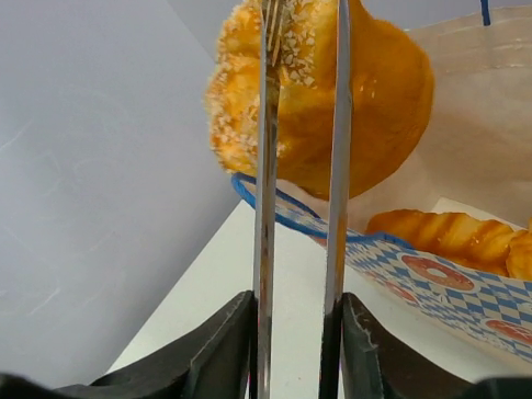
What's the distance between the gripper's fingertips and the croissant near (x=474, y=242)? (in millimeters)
~313 millimeters
